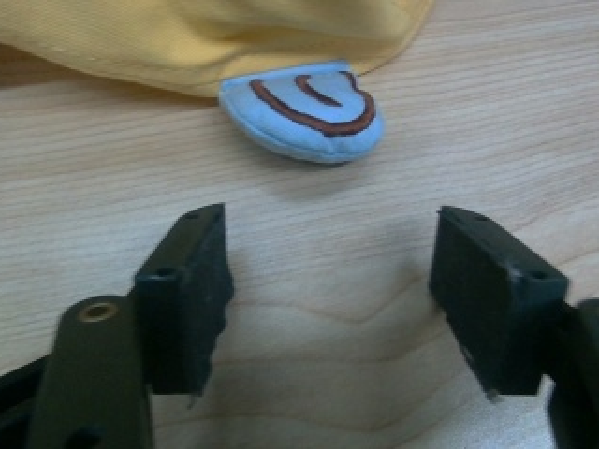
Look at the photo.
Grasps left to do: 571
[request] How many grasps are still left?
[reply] 571 grasps
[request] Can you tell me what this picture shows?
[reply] A yellow fabric item with a rounded light blue piece at its edge lies on a wood-grain surface, with two dark gripper fingers in the foreground.
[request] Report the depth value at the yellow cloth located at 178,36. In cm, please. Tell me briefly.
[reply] Depth: 10.5 cm.
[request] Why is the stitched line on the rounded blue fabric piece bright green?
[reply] It's actually brown, not green.
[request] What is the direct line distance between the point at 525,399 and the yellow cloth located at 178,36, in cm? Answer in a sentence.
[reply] It comes to 12.5 cm.
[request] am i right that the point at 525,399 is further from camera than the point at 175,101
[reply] no
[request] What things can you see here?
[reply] A yellow cloth item with a padded blue piece, a wood-grain surface and two dark gripper fingers.
